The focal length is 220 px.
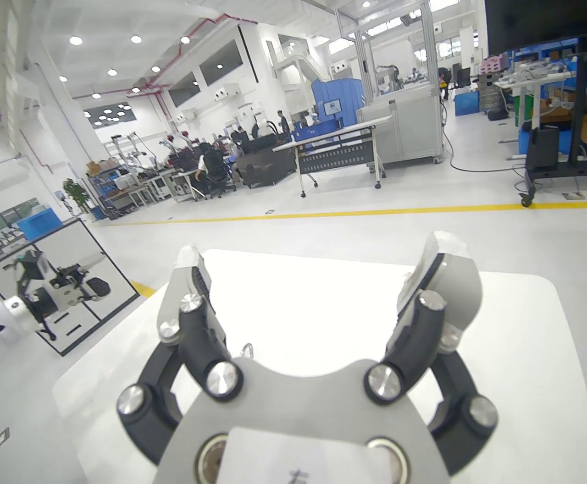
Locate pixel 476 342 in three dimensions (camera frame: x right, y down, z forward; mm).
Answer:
(276, 169, 312)

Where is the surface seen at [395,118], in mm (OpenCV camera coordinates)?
(1253, -1392, 2661)

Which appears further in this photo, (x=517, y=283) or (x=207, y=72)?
(x=207, y=72)

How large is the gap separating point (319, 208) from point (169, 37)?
5.756 m

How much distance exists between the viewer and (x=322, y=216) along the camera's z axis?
2.456 metres

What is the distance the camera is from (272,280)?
0.606 m

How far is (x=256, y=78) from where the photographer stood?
6024mm

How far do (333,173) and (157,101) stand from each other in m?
6.551

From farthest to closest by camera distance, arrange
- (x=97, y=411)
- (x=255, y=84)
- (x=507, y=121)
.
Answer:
(x=255, y=84), (x=507, y=121), (x=97, y=411)

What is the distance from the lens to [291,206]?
3.033 meters

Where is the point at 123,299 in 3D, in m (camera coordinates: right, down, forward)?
(-1.730, 0.706, 2.115)

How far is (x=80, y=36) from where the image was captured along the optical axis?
3674 millimetres

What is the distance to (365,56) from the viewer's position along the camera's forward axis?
8.618ft

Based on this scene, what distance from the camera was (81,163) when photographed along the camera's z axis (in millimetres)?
4788

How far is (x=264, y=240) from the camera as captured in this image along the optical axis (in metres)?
2.379

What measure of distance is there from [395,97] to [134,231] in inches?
207.29

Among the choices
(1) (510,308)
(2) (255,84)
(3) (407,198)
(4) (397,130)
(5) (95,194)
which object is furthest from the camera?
(2) (255,84)

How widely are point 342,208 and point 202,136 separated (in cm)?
620.2

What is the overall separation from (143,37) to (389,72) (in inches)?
213.49

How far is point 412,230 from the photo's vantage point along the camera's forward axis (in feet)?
5.582

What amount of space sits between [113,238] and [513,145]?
6.942 meters
